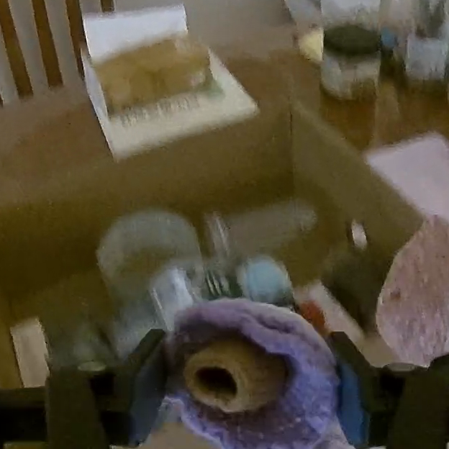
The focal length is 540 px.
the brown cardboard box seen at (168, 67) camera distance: 57.8 centimeters
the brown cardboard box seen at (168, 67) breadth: 6.5 centimeters
